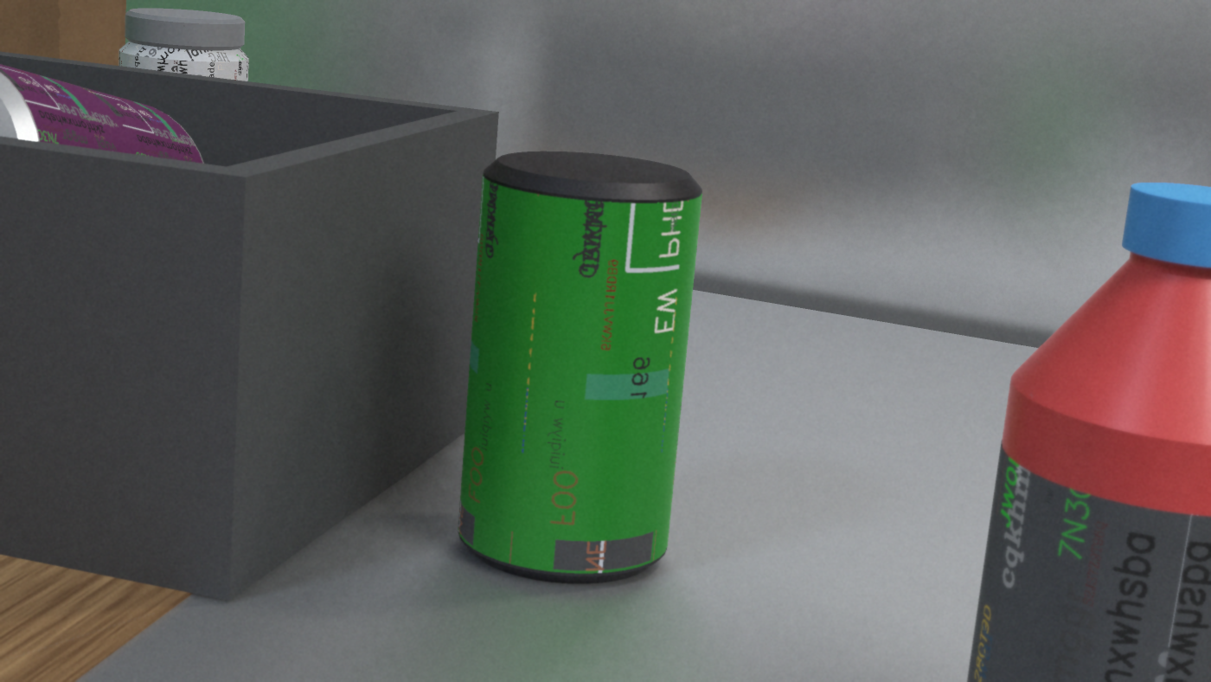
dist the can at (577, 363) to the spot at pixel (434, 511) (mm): 101
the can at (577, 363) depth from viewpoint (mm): 524
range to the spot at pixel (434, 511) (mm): 597
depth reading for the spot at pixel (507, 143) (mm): 1029
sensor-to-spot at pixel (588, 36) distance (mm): 998
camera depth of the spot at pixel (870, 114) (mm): 945
